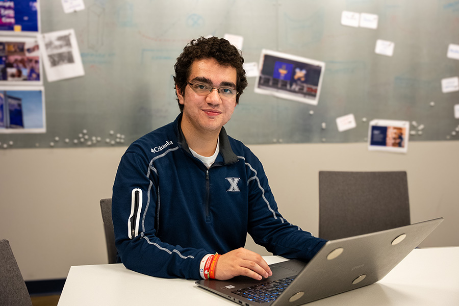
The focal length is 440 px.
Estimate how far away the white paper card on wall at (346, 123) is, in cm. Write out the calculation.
Edge pixels: (336, 125), (355, 119)
True span ≈ 13.4 cm
Apparent span = sqrt((355 - 336)^2 + (125 - 119)^2) = 20 px
Depth = focal length * true span / apparent span = 440 * 13.4 / 20 = 294.8 cm
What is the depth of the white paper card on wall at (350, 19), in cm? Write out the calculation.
Edge pixels: (341, 17), (359, 20)
True span ≈ 12.6 cm
Apparent span = sqrt((359 - 341)^2 + (20 - 17)^2) = 18 px
Depth = focal length * true span / apparent span = 440 * 12.6 / 18 = 308.0 cm
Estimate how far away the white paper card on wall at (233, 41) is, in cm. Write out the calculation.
Edge pixels: (223, 37), (243, 41)
True span ≈ 13.3 cm
Apparent span = sqrt((243 - 223)^2 + (41 - 37)^2) = 20 px
Depth = focal length * true span / apparent span = 440 * 13.3 / 20 = 292.6 cm
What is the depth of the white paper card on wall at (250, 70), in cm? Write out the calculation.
Edge pixels: (243, 68), (258, 68)
True span ≈ 9.8 cm
Apparent span = 258 - 243 = 15 px
Depth = focal length * true span / apparent span = 440 * 9.8 / 15 = 287.5 cm
